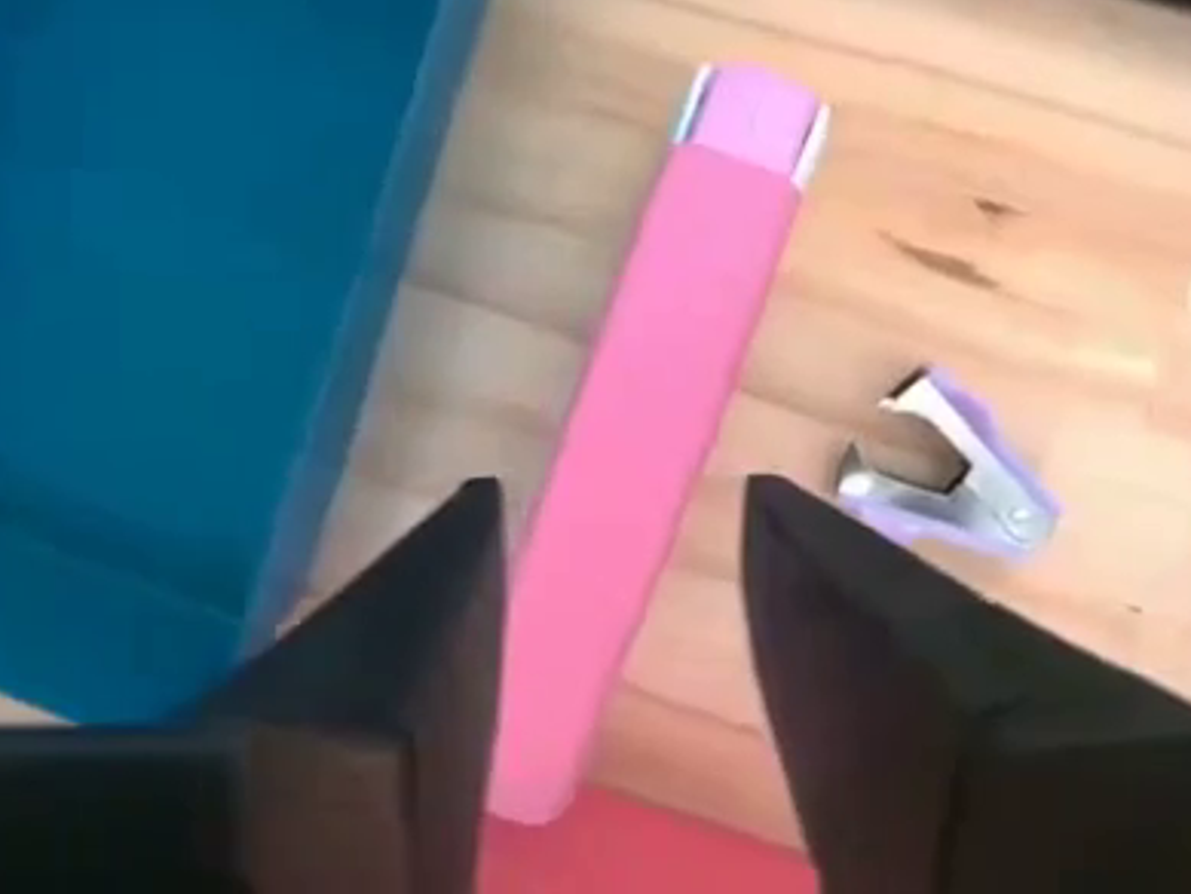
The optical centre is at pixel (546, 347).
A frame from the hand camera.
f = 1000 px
Question: x, y, z in cm of the pink stapler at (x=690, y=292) relative to the camera (x right, y down, z forward)?
Answer: (3.6, -1.4, 23.3)

Question: xyz of the purple staple remover relative to the camera, in cm, axes x right, y down, z forward.
Answer: (11.9, 4.1, 25.5)

